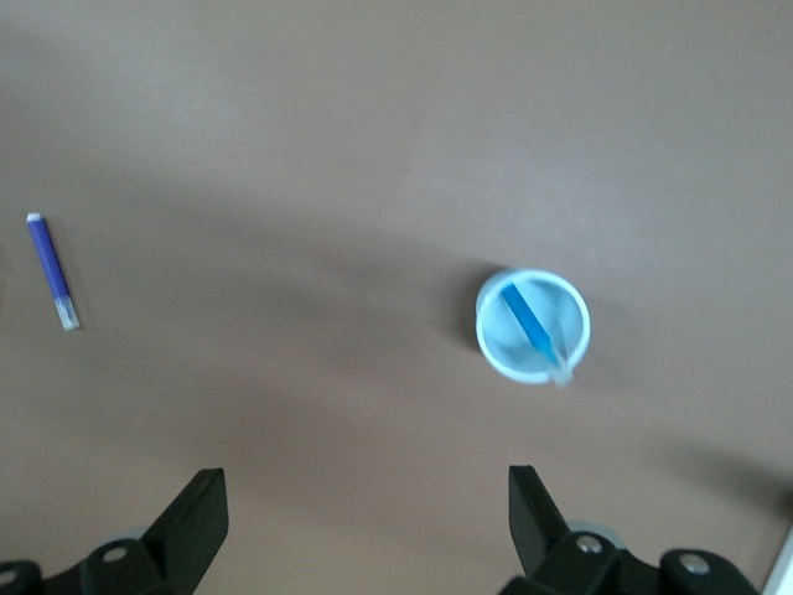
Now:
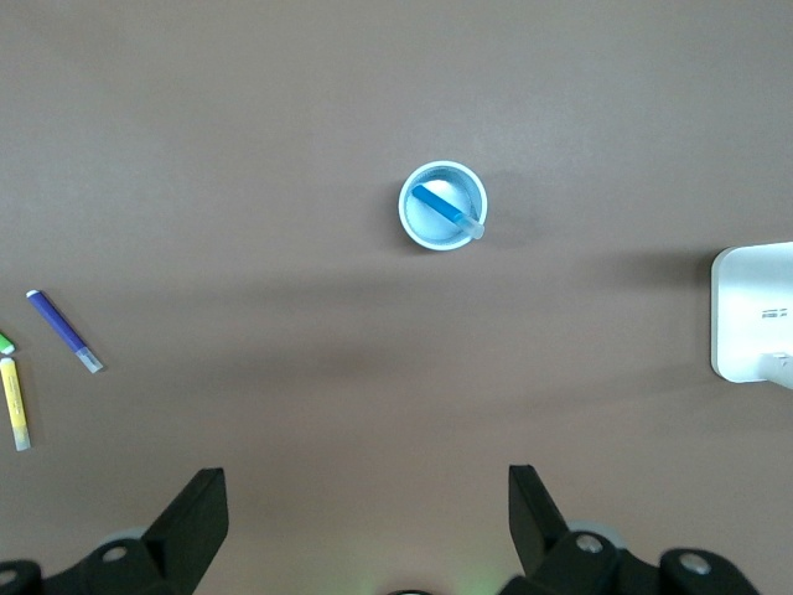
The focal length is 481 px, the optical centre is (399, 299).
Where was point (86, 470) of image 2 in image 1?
[17, 425]
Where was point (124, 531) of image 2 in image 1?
[32, 505]
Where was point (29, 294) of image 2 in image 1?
[30, 218]
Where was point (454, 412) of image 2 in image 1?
[440, 533]
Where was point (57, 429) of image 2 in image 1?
[4, 370]
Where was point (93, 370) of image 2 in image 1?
[66, 325]
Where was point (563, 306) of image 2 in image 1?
[611, 472]
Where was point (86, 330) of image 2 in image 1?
[76, 277]
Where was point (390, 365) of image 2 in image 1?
[392, 454]
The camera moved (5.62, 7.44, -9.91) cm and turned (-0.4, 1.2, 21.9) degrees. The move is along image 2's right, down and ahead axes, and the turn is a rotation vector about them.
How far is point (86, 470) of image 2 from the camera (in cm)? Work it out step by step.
In image 1: (17, 425)
Lens distortion: small
Without the rotation = (17, 425) rotated by (0.4, -1.2, -21.9) degrees = (77, 560)
Disparity in y = 560 - 470 = 90 px
Pixels from centre = 560 - 299 = 261 px
Depth = (focal length * move down - pixels from centre * move ahead) / disparity = (481 * 7.44 - 261 * (-9.91)) / 90 = (3578.64 - (-2586.51)) / 90 = 6165.15 / 90 = 68.5 cm
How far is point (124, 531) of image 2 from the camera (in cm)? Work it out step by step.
In image 1: (32, 505)
Lens distortion: small
Without the rotation = (32, 505) rotated by (0.4, -1.2, -21.9) degrees = (122, 629)
Disparity in y = 629 - 531 = 98 px
Pixels from centre = 629 - 299 = 330 px
Depth = (focal length * move down - pixels from centre * move ahead) / disparity = (481 * 7.44 - 330 * (-9.91)) / 98 = (3578.64 - (-3270.3)) / 98 = 6848.94 / 98 = 69.9 cm
